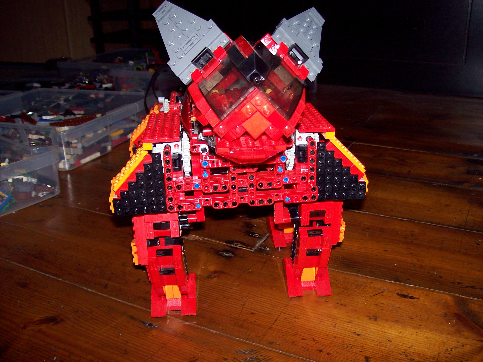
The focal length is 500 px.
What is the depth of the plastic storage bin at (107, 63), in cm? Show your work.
Endpoints: (59, 73), (158, 55)
Real size ≈ 37.3 cm
Apparent size = √((158 − 59)² + (73 − 55)²) = 101 px
Distance from the camera = focal length × real size ÷ apparent size = 500 × 37.3 ÷ 101 = 184.7 cm
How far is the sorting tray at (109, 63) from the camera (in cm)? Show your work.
Endpoints: (60, 77), (160, 57)
Real size ≈ 37.7 cm
Apparent size = √((160 − 60)² + (77 − 57)²) = 102 px
Distance from the camera = focal length × real size ÷ apparent size = 500 × 37.7 ÷ 102 = 184.8 cm
